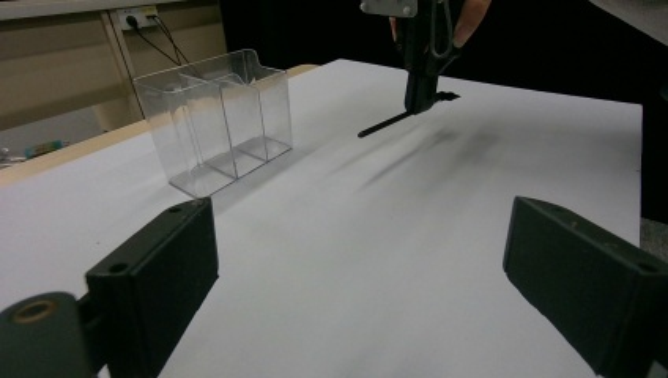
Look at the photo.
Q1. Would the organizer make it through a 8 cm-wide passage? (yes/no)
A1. no

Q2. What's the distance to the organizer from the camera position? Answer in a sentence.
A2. The distance from the camera to the organizer is 28.2 cm.

